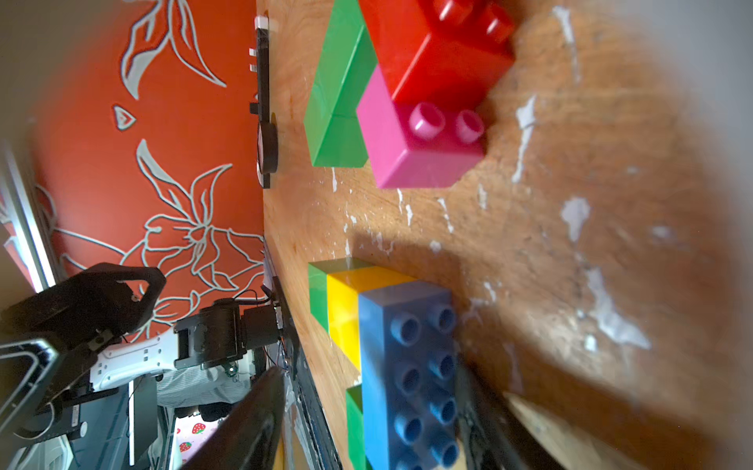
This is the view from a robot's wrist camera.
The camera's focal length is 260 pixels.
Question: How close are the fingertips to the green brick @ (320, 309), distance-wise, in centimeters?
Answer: I estimate 6.0 cm.

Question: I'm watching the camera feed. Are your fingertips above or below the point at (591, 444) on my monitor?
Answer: The fingertips appear above the point at (591, 444) in the image.

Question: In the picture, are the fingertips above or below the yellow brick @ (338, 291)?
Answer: The fingertips appear below the yellow brick @ (338, 291) in the picture.

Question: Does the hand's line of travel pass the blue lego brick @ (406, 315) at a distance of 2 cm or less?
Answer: nope

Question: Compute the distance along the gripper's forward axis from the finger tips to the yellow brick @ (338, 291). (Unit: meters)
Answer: Approx. 0.033 m.

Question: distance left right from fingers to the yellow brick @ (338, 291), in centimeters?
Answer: 1.5 cm left, more or less.

